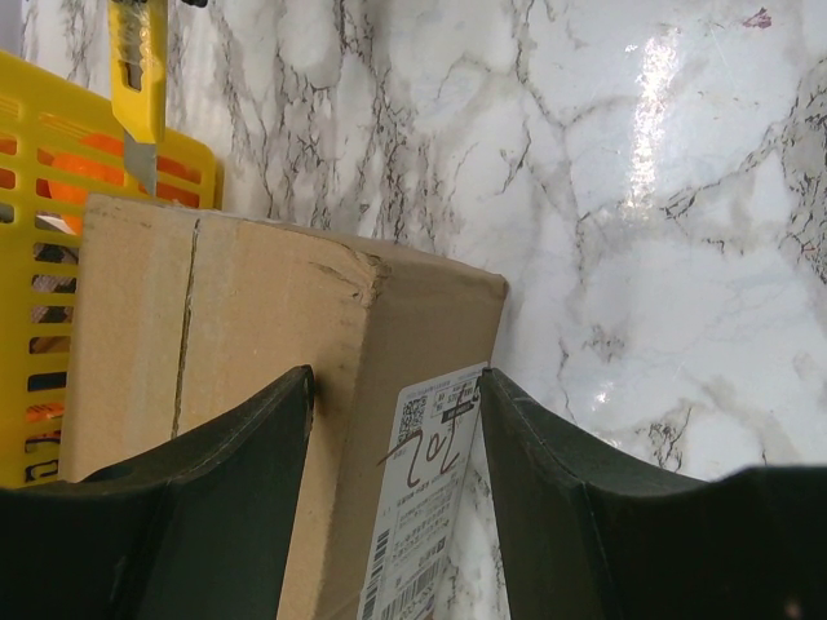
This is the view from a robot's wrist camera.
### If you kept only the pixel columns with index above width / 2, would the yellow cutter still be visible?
no

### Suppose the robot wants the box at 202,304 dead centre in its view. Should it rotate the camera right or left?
left

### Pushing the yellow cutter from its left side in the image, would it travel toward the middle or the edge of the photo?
the middle

